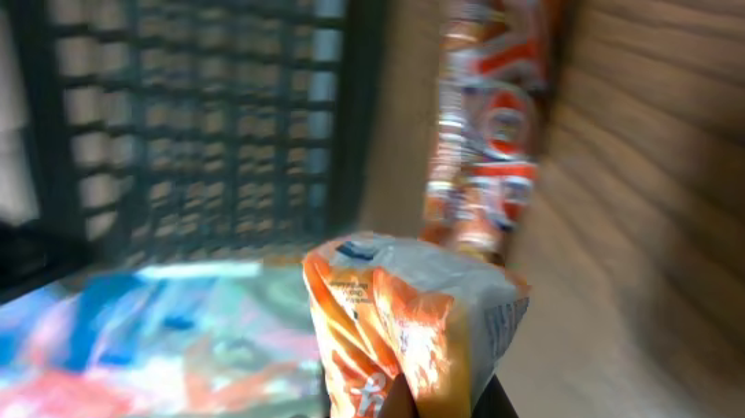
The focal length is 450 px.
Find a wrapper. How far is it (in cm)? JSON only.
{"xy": [495, 81], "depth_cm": 15.9}
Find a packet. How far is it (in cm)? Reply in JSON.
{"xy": [419, 309], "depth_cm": 7.1}
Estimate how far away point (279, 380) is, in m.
1.094
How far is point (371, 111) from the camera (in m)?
0.446
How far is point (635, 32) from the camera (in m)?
0.134
